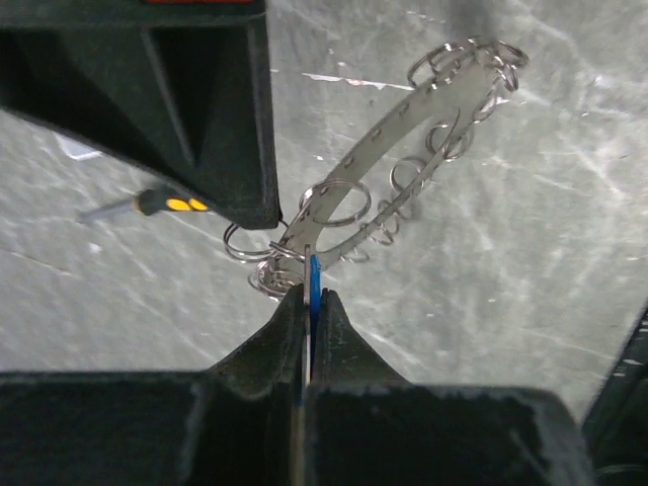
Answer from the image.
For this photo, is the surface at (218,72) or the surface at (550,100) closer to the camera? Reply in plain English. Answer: The surface at (218,72) is closer to the camera.
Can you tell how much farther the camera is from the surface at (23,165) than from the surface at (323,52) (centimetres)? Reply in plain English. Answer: It's 15.4 cm deeper.
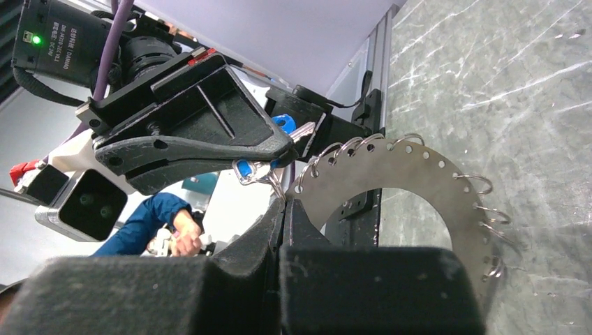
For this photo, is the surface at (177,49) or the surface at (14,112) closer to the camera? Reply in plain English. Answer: The surface at (177,49) is closer to the camera.
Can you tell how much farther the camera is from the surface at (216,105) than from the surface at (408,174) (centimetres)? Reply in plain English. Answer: It's 4.0 cm deeper.
